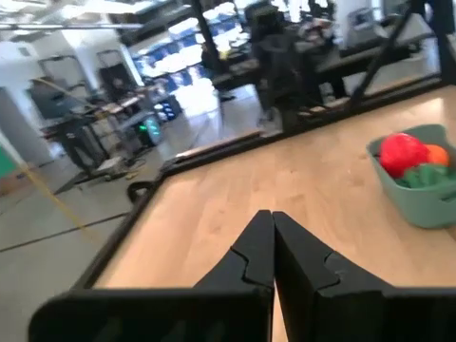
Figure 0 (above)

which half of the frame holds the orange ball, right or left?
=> right
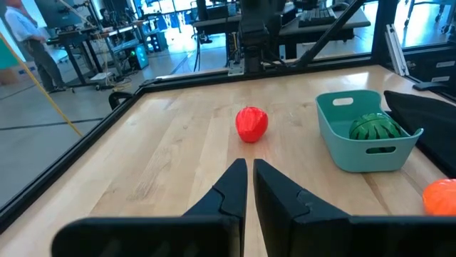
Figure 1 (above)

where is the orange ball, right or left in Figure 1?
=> right
